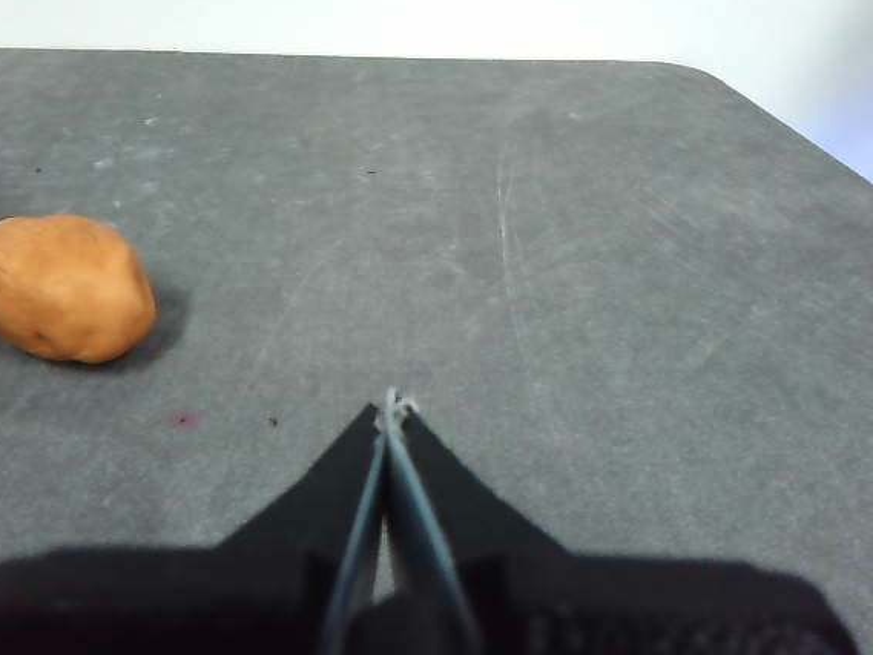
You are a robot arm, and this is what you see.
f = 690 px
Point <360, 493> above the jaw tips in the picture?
No
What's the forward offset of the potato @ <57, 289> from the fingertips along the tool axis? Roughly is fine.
Around 15 cm
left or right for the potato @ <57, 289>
Left
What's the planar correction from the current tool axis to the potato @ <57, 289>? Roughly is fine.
Left by 14 cm; down by 3 cm
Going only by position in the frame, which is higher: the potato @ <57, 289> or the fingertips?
The potato @ <57, 289>
